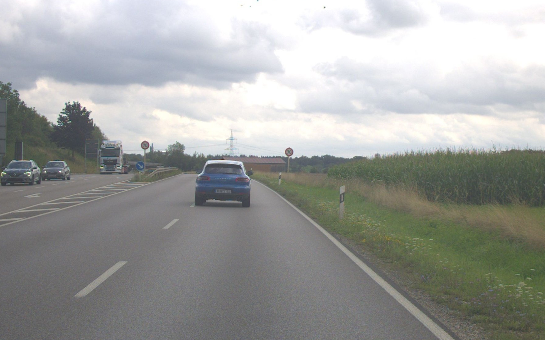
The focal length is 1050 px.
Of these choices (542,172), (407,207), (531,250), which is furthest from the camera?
(542,172)

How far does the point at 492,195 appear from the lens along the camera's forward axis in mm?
43367

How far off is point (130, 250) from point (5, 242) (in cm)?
279

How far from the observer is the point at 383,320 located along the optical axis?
10.4 m

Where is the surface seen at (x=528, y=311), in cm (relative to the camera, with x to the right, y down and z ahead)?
(276, 153, 1138)

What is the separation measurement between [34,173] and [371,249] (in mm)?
44031

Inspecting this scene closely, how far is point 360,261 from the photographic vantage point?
1655 centimetres

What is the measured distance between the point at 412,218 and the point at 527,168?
14.4 m

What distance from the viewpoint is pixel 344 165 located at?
72.8m

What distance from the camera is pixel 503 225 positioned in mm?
22469

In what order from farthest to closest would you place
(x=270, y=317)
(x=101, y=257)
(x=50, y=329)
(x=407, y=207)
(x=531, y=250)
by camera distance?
(x=407, y=207), (x=531, y=250), (x=101, y=257), (x=270, y=317), (x=50, y=329)

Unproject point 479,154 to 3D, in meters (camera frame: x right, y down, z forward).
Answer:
(9.81, -0.70, 49.99)

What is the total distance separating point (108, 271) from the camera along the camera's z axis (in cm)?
1450

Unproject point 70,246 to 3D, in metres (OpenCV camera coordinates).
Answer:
(-3.58, 1.34, 18.65)

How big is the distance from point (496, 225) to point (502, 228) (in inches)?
20.7

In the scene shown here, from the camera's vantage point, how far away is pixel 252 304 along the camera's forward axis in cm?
1135

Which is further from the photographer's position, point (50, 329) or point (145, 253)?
point (145, 253)

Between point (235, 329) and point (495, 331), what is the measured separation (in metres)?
2.41

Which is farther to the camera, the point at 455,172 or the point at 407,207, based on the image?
the point at 455,172

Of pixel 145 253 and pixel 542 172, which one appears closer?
pixel 145 253

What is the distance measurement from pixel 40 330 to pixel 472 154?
40118mm

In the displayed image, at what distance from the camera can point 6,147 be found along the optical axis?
259 ft

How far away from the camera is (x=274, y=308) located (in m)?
11.2
